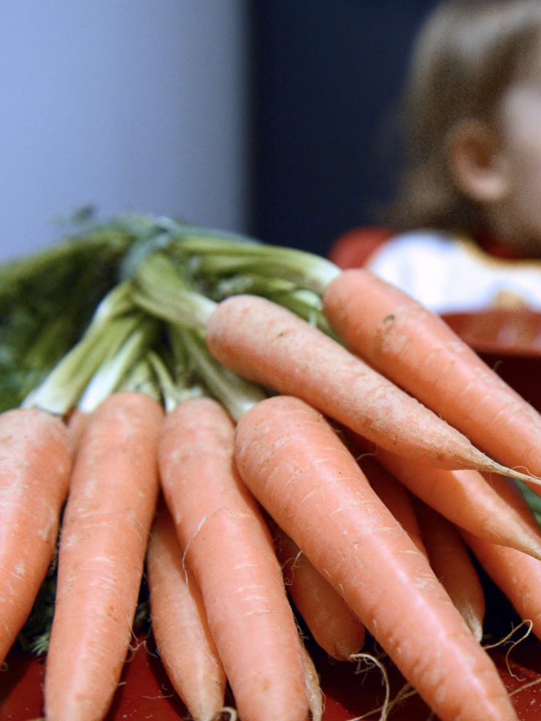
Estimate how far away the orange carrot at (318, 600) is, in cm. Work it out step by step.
Edge pixels: (273, 531), (363, 644)
Real span ≈ 4.0 cm
Span in pixels = √((363 - 273)² + (644 - 531)²) = 144 px
Focal length ≈ 1680 px
Distance from the camera = focal length × real span / span in pixels = 1680 × 4.0 / 144 = 46.7 cm
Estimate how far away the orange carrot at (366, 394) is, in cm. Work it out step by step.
Edge pixels: (211, 317), (515, 472)
Real span ≈ 9.9 cm
Span in pixels = √((515 - 211)² + (472 - 317)²) = 341 px
Distance from the camera = focal length × real span / span in pixels = 1680 × 9.9 / 341 = 48.8 cm
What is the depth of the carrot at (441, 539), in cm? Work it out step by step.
Edge pixels: (362, 455), (482, 631)
Real span ≈ 6.2 cm
Span in pixels = √((482 - 362)² + (631 - 455)²) = 213 px
Distance from the camera = focal length × real span / span in pixels = 1680 × 6.2 / 213 = 48.9 cm
